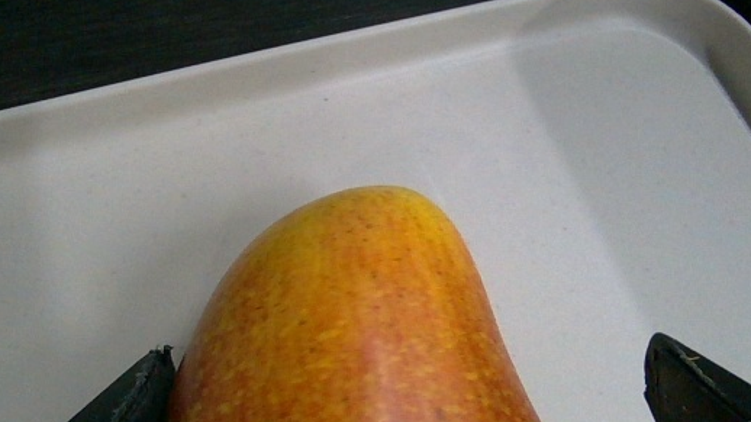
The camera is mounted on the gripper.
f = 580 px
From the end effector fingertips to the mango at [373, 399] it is 0.027 metres.
